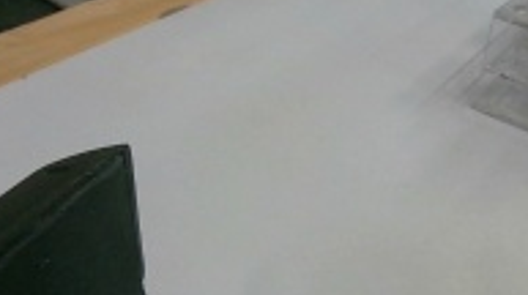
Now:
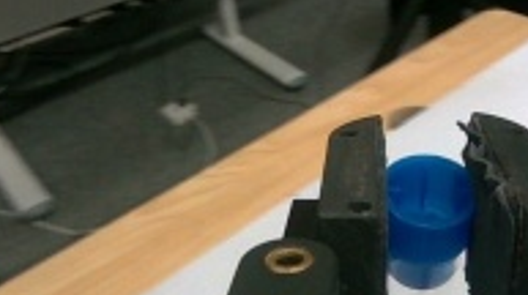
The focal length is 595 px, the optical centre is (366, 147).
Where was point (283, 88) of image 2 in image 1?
hidden
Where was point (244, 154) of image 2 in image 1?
out of view
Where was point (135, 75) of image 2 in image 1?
out of view
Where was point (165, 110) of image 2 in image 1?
out of view
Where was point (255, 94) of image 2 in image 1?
hidden
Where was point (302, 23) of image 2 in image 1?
out of view
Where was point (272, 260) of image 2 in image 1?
on the gripper
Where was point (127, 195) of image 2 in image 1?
out of view
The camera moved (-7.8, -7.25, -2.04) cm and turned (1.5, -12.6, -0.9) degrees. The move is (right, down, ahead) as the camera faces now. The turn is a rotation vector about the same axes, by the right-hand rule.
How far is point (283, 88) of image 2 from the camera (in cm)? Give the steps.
Match in image 1: hidden, so can't triangulate
Depth ≈ 168.5 cm
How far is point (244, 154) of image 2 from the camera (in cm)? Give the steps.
Match in image 1: out of view, so can't triangulate
Depth ≈ 51.1 cm
